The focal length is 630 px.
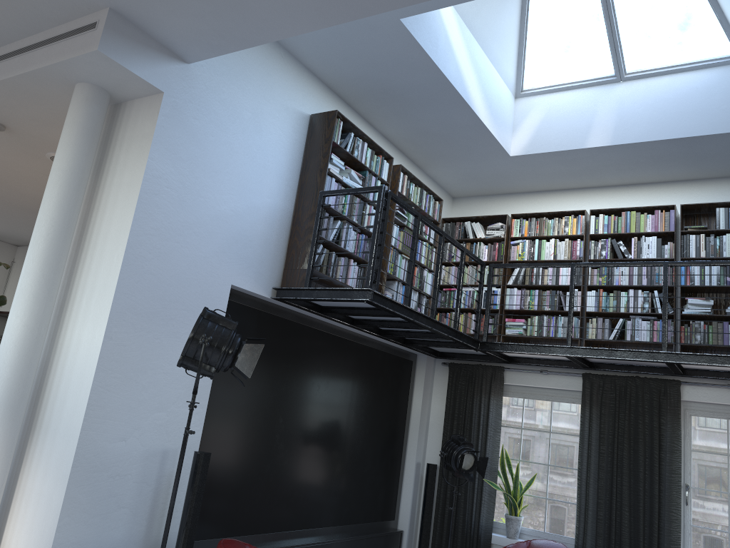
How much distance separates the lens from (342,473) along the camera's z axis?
618 centimetres

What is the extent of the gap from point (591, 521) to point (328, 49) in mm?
5124

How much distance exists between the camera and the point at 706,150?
20.1 feet

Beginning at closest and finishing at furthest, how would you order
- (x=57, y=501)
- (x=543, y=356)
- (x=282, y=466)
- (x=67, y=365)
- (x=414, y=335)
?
(x=57, y=501) < (x=67, y=365) < (x=282, y=466) < (x=414, y=335) < (x=543, y=356)

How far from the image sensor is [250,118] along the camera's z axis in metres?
5.03

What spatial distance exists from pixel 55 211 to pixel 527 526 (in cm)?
560

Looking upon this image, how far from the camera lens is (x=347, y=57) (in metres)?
5.41

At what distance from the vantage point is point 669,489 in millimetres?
5943

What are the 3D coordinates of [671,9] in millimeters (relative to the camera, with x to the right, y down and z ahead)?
(2810, -2187, 5785)

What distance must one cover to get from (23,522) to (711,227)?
6533 millimetres

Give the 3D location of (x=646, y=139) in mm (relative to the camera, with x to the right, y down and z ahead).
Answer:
(2727, -1055, 6109)

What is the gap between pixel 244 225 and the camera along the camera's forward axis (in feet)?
16.2

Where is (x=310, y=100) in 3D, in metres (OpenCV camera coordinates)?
(-0.49, -1.34, 5.71)

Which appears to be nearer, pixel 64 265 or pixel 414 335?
pixel 64 265

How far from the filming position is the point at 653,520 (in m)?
5.92

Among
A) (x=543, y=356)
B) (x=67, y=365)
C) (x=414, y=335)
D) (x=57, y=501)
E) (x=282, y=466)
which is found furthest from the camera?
(x=543, y=356)

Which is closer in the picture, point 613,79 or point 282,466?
point 282,466

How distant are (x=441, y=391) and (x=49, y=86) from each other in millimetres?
5257

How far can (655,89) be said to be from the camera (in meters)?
6.21

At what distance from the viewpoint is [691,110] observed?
597cm

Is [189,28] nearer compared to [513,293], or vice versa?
[189,28]

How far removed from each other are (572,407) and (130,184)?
513 centimetres

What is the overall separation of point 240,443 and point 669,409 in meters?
4.11
